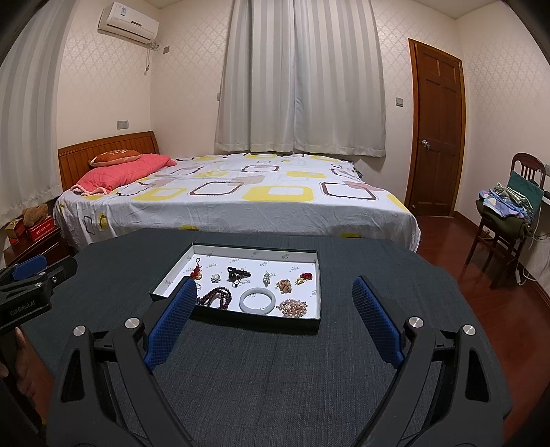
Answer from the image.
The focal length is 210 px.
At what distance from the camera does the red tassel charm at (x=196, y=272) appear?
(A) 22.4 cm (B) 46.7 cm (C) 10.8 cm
(B) 46.7 cm
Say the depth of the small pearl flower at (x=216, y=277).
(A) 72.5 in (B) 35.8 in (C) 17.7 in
(C) 17.7 in
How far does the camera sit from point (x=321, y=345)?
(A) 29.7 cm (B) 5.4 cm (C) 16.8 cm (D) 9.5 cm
(A) 29.7 cm
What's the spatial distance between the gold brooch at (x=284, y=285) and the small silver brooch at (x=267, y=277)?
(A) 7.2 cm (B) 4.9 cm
(B) 4.9 cm
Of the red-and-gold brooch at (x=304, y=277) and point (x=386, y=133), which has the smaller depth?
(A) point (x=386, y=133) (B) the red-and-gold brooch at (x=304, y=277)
(B) the red-and-gold brooch at (x=304, y=277)
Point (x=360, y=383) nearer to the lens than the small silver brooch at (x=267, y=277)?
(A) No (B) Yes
(B) Yes
